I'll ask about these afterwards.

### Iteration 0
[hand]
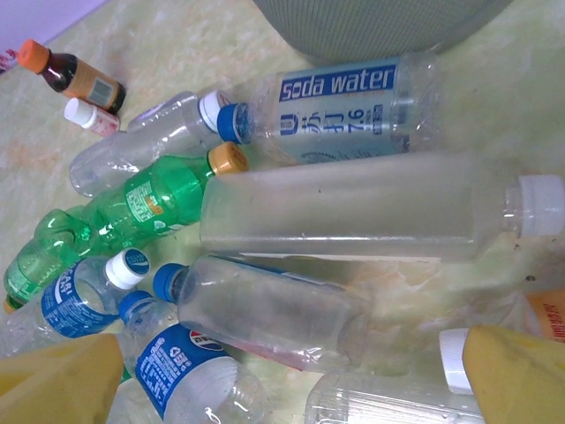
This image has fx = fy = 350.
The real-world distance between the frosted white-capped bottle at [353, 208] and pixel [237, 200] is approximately 7.9 centimetres.
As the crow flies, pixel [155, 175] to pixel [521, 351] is 24.9 centimetres.
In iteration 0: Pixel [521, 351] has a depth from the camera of 7.3 centimetres.
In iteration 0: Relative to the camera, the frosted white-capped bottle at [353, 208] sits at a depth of 18.6 centimetres.

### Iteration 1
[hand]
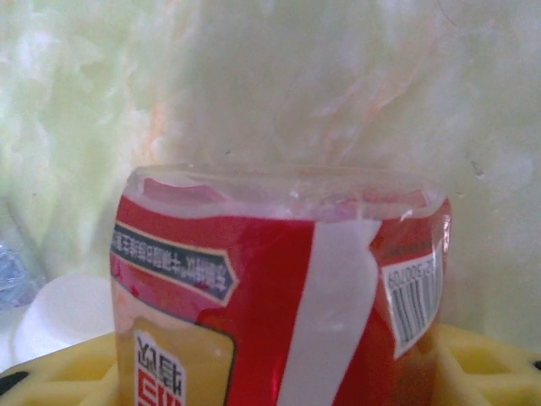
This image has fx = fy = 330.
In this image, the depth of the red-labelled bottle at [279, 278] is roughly 5.0 centimetres.
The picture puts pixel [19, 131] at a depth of 16.4 centimetres.
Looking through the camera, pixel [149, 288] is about 5.7 centimetres away.
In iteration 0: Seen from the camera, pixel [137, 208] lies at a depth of 27.0 centimetres.

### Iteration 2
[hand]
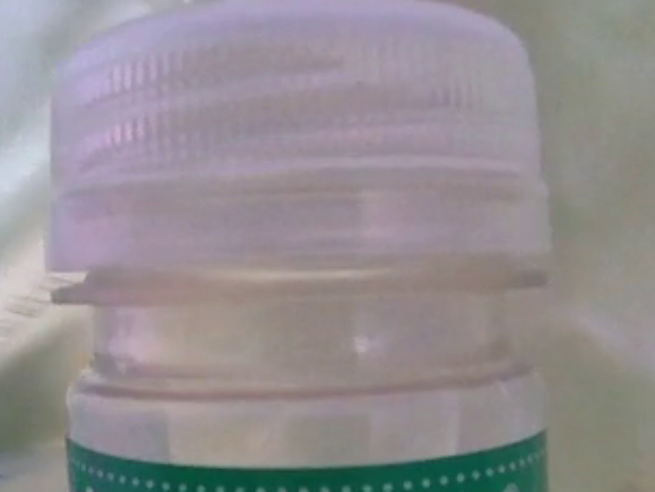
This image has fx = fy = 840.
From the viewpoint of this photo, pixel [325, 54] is 7.3 centimetres away.
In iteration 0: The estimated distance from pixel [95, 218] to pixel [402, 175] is 25.2 centimetres.
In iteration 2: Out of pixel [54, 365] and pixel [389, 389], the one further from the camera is pixel [54, 365].
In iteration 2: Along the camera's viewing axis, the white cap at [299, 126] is 7.2 centimetres out.
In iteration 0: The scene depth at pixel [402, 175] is 17.8 centimetres.
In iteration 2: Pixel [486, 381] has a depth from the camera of 7.4 centimetres.
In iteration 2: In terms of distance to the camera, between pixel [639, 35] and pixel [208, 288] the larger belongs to pixel [639, 35].
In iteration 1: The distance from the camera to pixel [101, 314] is 10.4 centimetres.
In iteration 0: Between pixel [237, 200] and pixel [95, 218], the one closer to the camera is pixel [237, 200].
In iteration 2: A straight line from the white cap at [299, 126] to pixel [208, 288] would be 1.6 centimetres long.
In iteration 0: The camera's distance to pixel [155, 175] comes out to 26.4 centimetres.
